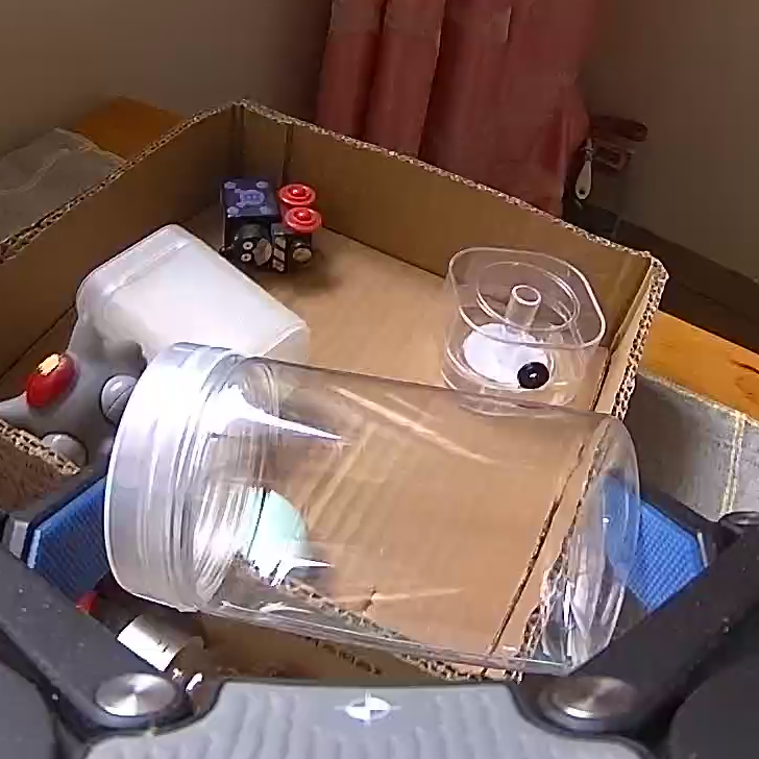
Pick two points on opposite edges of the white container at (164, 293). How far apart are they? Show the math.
Physical size: about 8.2 cm
Opposite edges: (77, 292), (269, 294)
Apparent size = sqrt((269 - 77)^2 + (294 - 292)^2) = 192 px
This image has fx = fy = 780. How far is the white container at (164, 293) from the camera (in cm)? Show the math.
Depth = focal length * physical size / apparent size = 780 * 8.2 / 192 = 33.3 cm
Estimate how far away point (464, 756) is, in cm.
5.0
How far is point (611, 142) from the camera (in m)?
1.277
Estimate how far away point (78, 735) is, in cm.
5.4
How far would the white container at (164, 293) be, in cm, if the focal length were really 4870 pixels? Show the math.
Depth = focal length * physical size / apparent size = 4870 * 8.2 / 192 = 208.0 cm
